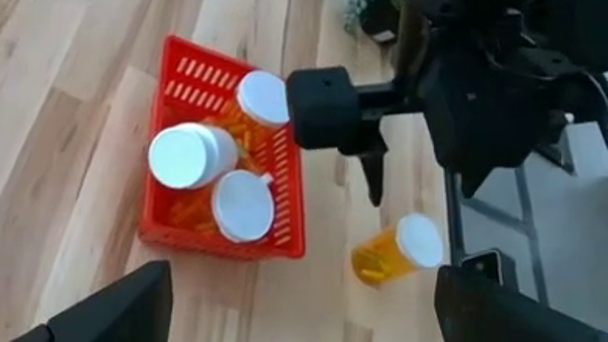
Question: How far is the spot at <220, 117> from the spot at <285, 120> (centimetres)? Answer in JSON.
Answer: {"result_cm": 5.6}

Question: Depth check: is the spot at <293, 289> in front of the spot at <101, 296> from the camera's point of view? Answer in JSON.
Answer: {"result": false}

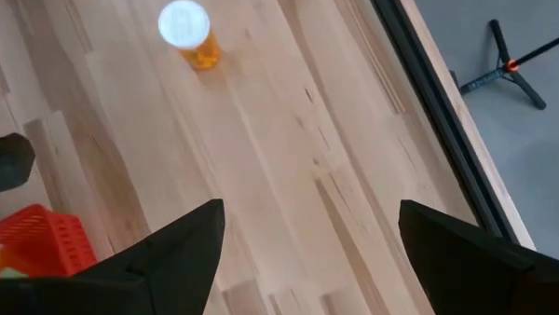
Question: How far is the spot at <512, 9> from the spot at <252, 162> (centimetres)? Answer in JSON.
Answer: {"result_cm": 143.8}

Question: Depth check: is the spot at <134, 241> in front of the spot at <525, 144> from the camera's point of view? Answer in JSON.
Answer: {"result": true}

